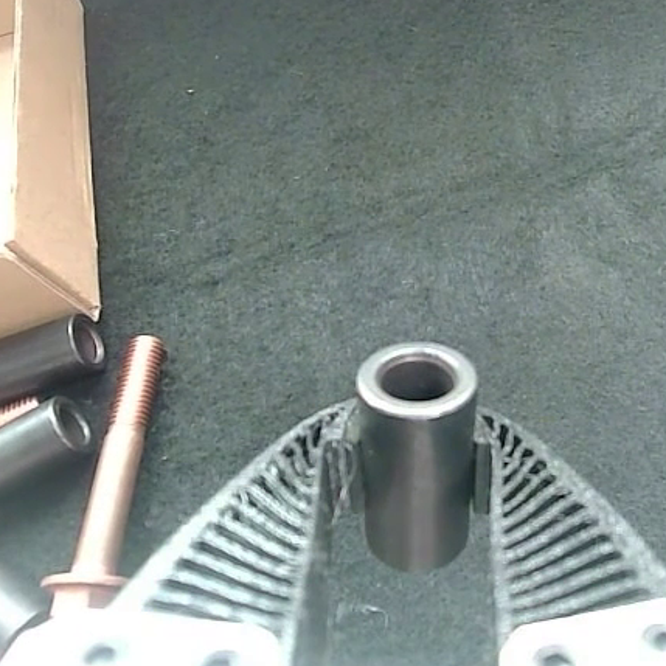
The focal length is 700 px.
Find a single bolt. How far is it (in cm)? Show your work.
Location: (115, 454)
Edges: (73, 609), (166, 350)
Apparent size = sqrt((166 - 73)**2 + (609 - 350)**2) = 275 px
True size ~ 7.1 cm
Distance = focal length * true size / apparent size = 700 * 7.1 / 275 = 18.1 cm
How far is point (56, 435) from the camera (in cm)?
18.9
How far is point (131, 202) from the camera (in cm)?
24.0
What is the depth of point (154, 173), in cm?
24.4
